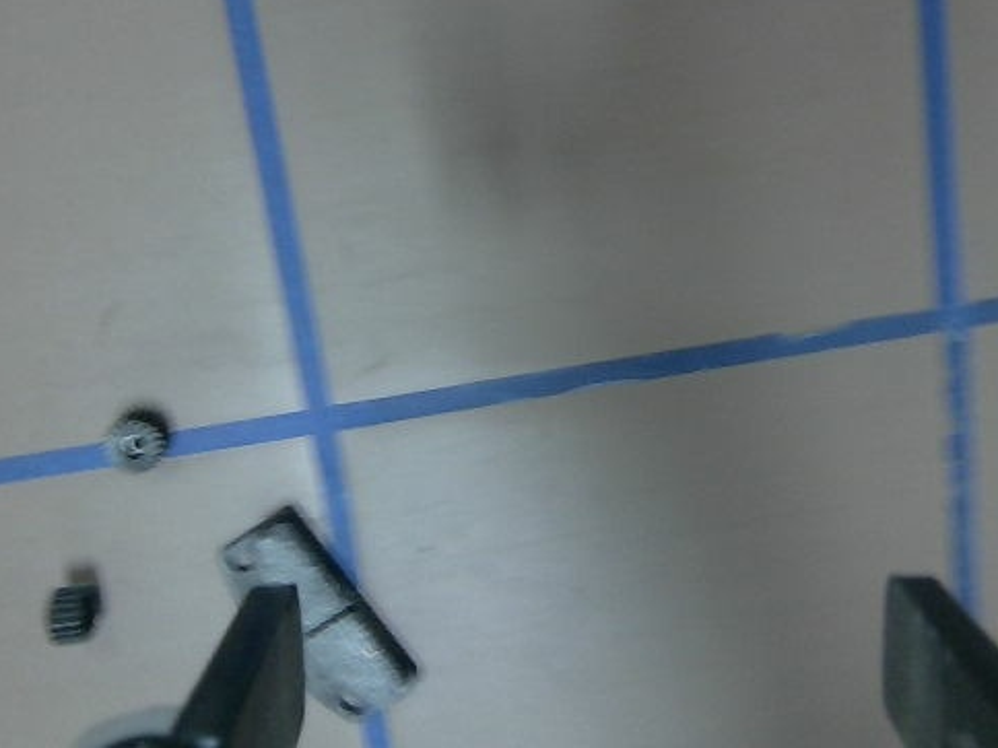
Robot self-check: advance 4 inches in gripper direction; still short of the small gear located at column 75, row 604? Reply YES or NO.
YES

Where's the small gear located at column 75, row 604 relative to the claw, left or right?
left

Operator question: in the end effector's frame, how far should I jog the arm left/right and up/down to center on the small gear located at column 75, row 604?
7.0 inches left, 3.8 inches down

